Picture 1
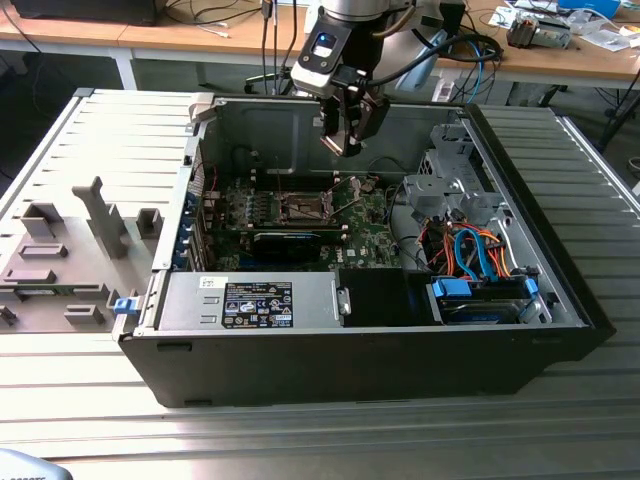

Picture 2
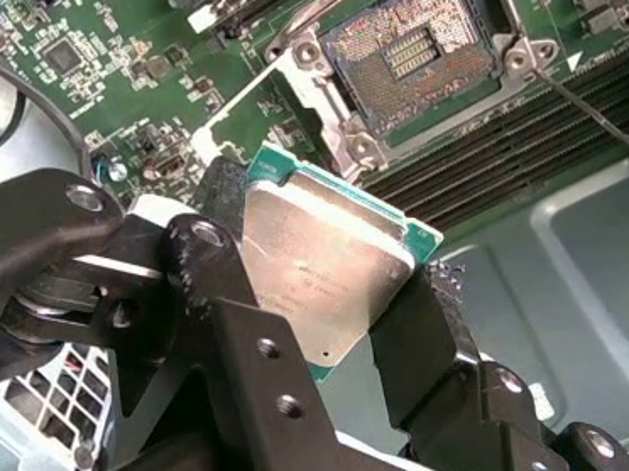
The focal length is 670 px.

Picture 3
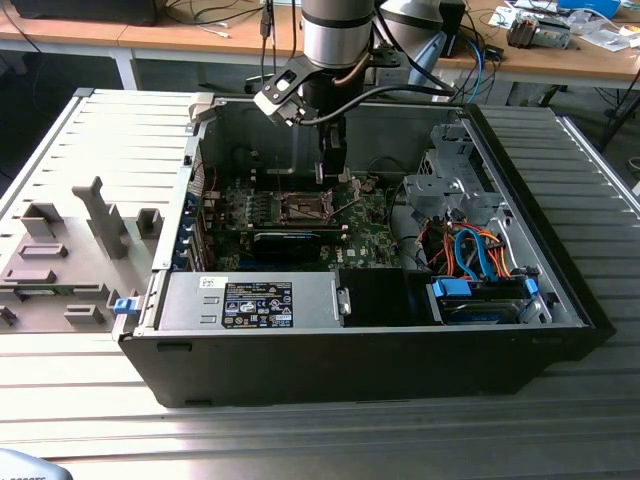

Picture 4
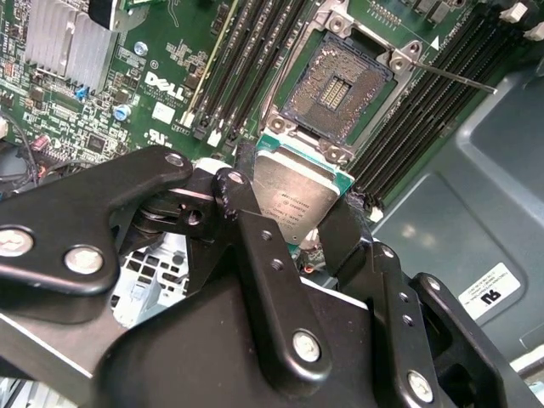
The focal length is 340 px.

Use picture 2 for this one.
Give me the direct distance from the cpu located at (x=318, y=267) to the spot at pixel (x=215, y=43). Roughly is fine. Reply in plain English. The spot at pixel (x=215, y=43) lies at a distance from the cpu located at (x=318, y=267) of about 0.15 meters.
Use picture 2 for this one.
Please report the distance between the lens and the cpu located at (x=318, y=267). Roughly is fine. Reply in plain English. The cpu located at (x=318, y=267) appears at a camera distance of 0.15 meters.
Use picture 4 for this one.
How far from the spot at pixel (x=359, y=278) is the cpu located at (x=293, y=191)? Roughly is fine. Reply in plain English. The Euclidean distance from the cpu located at (x=293, y=191) to the spot at pixel (x=359, y=278) measures 0.05 meters.
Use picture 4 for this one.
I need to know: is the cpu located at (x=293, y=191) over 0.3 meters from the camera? no
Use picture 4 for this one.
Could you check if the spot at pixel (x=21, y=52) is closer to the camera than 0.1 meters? no
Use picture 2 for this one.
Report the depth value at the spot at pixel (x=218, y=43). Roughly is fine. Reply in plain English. From where the picture was taken, the spot at pixel (x=218, y=43) is about 0.27 meters away.
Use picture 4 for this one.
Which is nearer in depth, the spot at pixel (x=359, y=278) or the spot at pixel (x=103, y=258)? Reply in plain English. Of the spot at pixel (x=103, y=258) and the spot at pixel (x=359, y=278), the one nearer the lens is the spot at pixel (x=103, y=258).
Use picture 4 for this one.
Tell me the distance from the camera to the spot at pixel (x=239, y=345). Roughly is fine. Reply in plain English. The spot at pixel (x=239, y=345) lies at roughly 0.06 meters from the camera.
